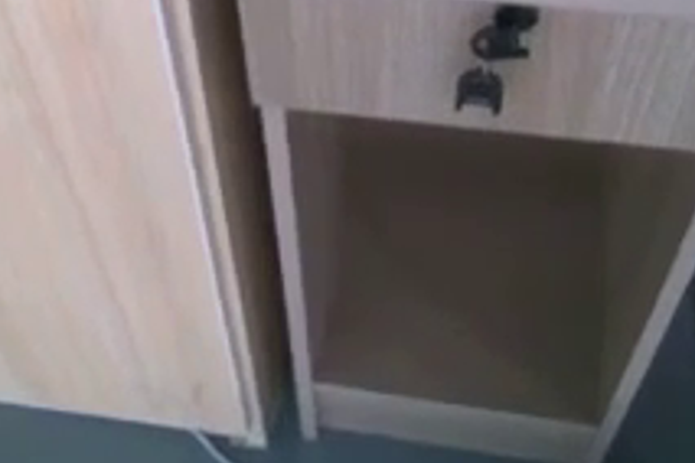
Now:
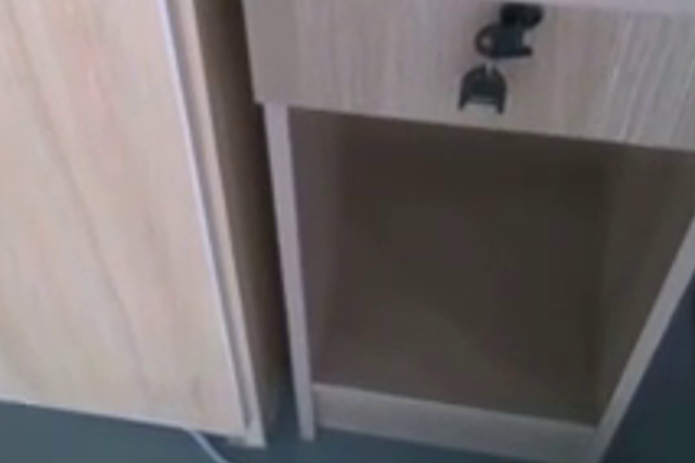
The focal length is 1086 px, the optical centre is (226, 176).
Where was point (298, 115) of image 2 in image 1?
[296, 118]
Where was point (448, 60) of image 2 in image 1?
[444, 62]
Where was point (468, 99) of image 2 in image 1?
[464, 100]
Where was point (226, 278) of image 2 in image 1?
[225, 280]
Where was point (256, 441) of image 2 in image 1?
[258, 442]
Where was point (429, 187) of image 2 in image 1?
[429, 186]
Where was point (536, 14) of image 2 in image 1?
[532, 16]
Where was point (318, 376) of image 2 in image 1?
[319, 377]
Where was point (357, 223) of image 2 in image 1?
[357, 223]
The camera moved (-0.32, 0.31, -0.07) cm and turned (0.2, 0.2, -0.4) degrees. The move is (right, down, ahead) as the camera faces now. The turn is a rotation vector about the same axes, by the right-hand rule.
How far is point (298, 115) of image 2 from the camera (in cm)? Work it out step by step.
Match in image 1: (296, 118)
Lens distortion: small
Without the rotation = (296, 118) rotated by (-0.2, -0.2, 0.4) degrees = (293, 122)
Disparity in y = 122 − 115 = 7 px, too small to triangulate
Depth by eye ≈ 61.3 cm
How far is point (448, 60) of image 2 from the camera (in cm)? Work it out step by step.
Match in image 1: (444, 62)
Lens distortion: small
Without the rotation = (444, 62) rotated by (-0.2, -0.2, 0.4) degrees = (441, 67)
Disparity in x = 441 − 448 = -7 px, too small to triangulate
Depth by eye ≈ 50.2 cm
